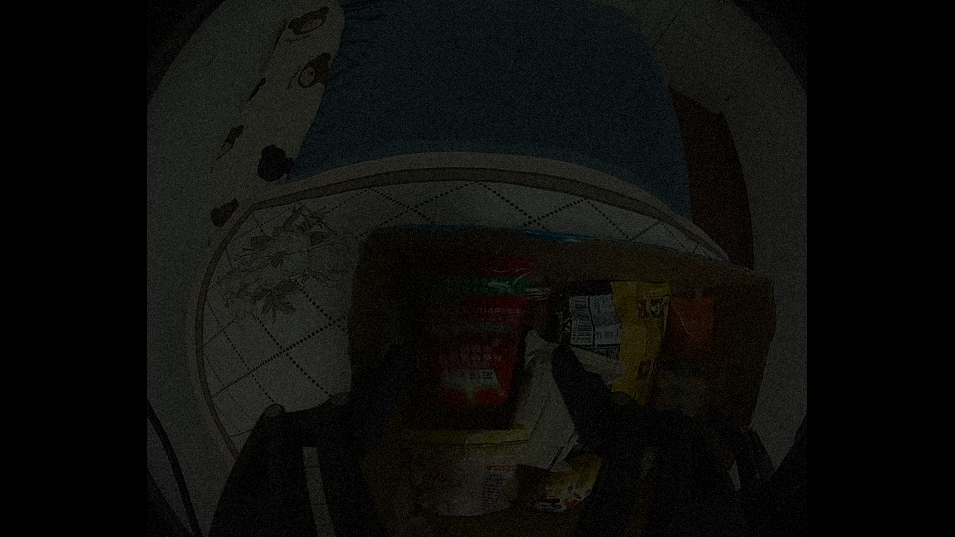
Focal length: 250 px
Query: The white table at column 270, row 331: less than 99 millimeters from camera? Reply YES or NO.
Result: NO
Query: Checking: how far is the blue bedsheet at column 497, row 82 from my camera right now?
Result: 524 millimeters
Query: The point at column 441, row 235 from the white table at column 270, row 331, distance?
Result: 196 millimeters
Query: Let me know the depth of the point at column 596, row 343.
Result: 164 millimeters
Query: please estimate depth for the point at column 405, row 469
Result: 142 millimeters
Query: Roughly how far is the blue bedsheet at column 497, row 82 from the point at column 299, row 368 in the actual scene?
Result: 720 millimeters
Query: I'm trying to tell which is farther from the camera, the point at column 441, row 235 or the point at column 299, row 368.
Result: the point at column 299, row 368
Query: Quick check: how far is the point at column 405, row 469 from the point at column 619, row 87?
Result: 940 millimeters
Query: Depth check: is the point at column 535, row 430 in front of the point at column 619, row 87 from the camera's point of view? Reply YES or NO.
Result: YES
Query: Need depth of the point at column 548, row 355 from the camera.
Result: 156 millimeters
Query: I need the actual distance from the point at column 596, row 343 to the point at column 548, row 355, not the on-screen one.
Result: 39 millimeters
